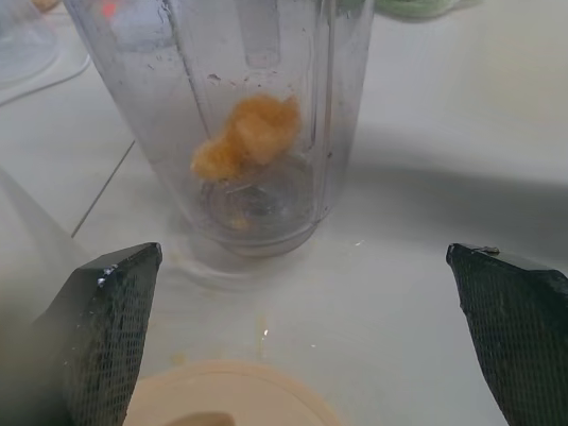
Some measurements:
From where this photo was taken, how far away is the spot at (x=315, y=280) (meters)? No need to be exact. 0.23 metres
So which is further, the spot at (x=251, y=306) or the spot at (x=477, y=111)? The spot at (x=477, y=111)
Estimate the distance between the camera and the spot at (x=272, y=311). In meters, please. No need to be exact. 0.22 metres
How far into the scene is the spot at (x=83, y=391), counting from the camera (meters)? No need to be exact. 0.06 metres
What's the 3D distance the spot at (x=201, y=361) to the spot at (x=315, y=280) (meters)? No need to be exact. 0.07 metres
Need depth of the spot at (x=201, y=361) from the camera. In meters, please. No need to be exact. 0.20 metres
